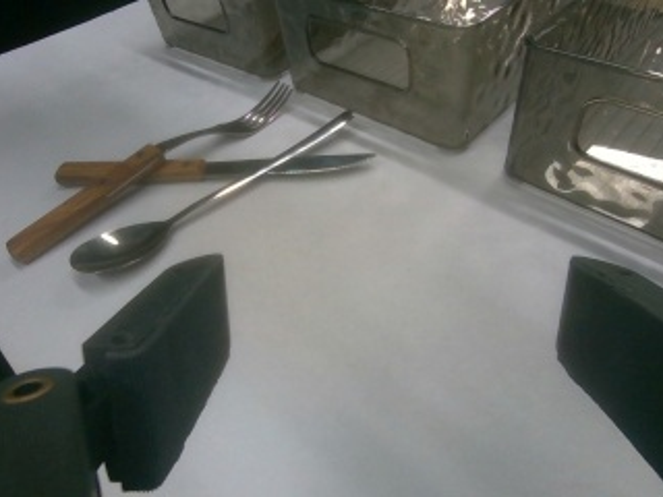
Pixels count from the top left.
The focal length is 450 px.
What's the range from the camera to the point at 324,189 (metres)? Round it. ~0.26 metres.
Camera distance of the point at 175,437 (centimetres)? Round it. ~7 centimetres.
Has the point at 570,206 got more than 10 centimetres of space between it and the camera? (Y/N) Y.
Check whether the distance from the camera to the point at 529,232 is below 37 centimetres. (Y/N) Y.
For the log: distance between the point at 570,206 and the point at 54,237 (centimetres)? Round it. ~28 centimetres.
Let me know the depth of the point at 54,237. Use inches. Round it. ~10 inches.
